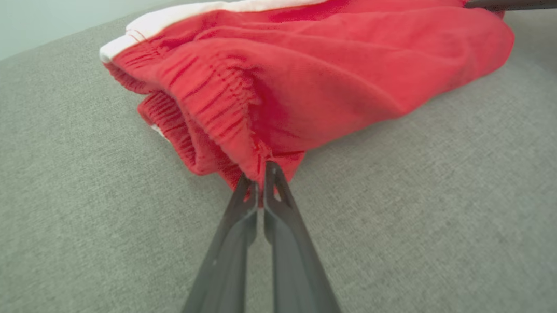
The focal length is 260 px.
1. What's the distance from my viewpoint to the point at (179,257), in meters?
0.119 meters.
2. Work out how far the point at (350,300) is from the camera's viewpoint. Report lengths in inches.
4.6 inches.
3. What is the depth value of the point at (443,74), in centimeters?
15.4 centimeters.
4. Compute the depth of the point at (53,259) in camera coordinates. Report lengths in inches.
4.5 inches.
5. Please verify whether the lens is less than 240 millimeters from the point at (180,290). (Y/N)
Y.
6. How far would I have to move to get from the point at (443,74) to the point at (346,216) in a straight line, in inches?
4.0 inches.
